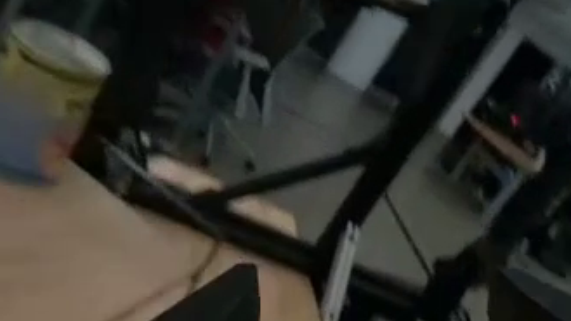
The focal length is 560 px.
The distance between the lens and the surface at (471, 283) is 92.0 centimetres.
The surface at (261, 216) lies at a distance from the surface at (471, 283) of about 37.5 centimetres.
The Euclidean distance from the surface at (478, 186) to the surface at (4, 120) measures 588.6 centimetres.
The photo places the surface at (118, 183) at a depth of 76.4 centimetres.
The Euclidean distance from the surface at (335, 262) to the surface at (570, 281) measures 502.5 centimetres.
